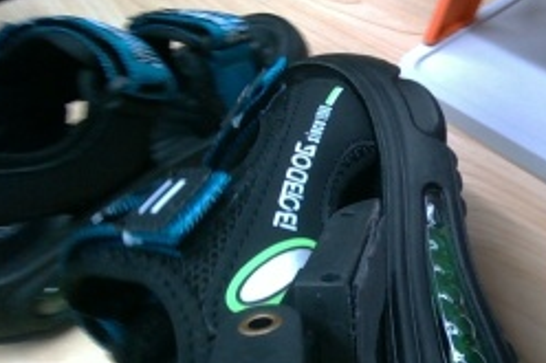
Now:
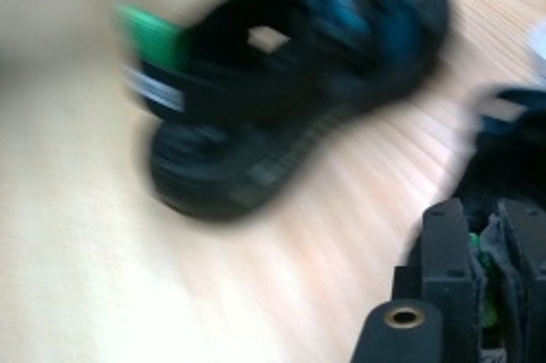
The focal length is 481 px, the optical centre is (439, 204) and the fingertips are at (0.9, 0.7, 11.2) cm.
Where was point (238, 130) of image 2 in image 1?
[33, 220]
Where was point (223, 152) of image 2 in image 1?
[10, 251]
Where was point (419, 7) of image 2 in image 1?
[245, 43]
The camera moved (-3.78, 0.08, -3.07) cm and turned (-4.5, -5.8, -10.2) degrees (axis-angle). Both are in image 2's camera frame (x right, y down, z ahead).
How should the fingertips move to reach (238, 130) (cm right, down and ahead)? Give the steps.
In image 1: (33, 220)
Lens distortion: small
With the camera's turn undone = (33, 220) rotated by (4.5, 5.8, 10.2) degrees = (114, 119)
Shift in x = 114 - 238 = -124 px
Pixels from centre = 114 - 439 = -325 px
Depth = (focal length × move right - pixels from centre × move ahead) / shift = (481 × (-3.78) - (-325) × (-3.07)) / (-124) = (-1818.18 - 997.75) / (-124) = -2815.93 / (-124) = 22.7 cm
Right of the camera = (x - centre x) × depth / focal length = (238 - 439) × 22.7 / 481 = -9.5 cm
Down from the camera = (y - centre y) × depth / focal length = (130 - 204) × 22.7 / 481 = -3.5 cm
Offset = (right, down, depth) - fingertips = (-9.5, -3.5, 22.7) - (0.9, 0.7, 11.2) = (-10.4, -4.2, 11.5) cm
Between the fingers? no
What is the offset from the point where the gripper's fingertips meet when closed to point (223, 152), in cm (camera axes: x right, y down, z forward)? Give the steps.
In image 1: (10, 251)
Lens distortion: small
With the camera's turn undone = (10, 251) rotated by (4.5, 5.8, 10.2) degrees = (92, 144)
Shift in x = 92 - 223 = -131 px
Pixels from centre = 92 - 439 = -347 px
Depth = (focal length × move right - pixels from centre × move ahead) / shift = (481 × (-3.78) - (-347) × (-3.07)) / (-131) = (-1818.18 - 1065.29) / (-131) = -2883.47 / (-131) = 22.0 cm
Right of the camera = (x - centre x) × depth / focal length = (223 - 439) × 22.0 / 481 = -9.9 cm
Down from the camera = (y - centre y) × depth / focal length = (152 - 204) × 22.0 / 481 = -2.4 cm
Offset = (right, down, depth) - fingertips = (-9.9, -2.4, 22.0) - (0.9, 0.7, 11.2) = (-10.8, -3.1, 10.8) cm
Between the fingers? no
